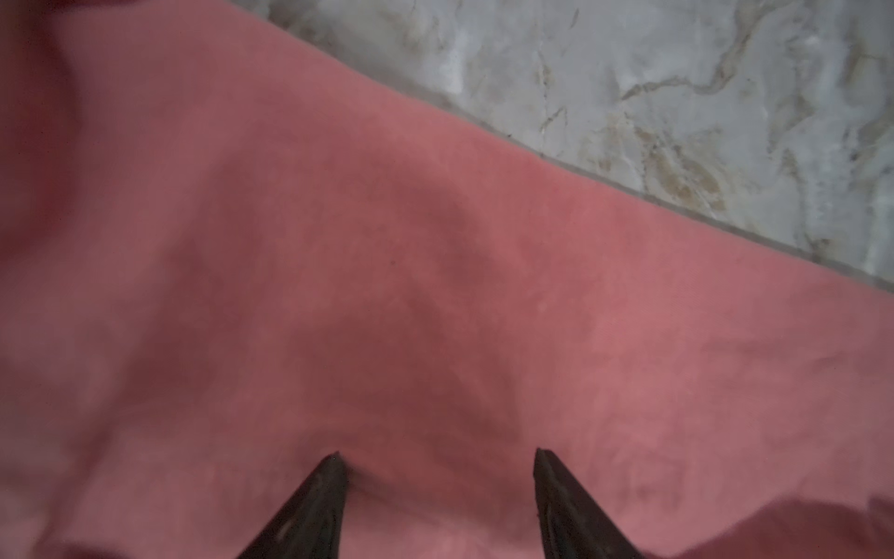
The gap between the jaw tips and the cloth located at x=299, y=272 is about 72 millimeters.
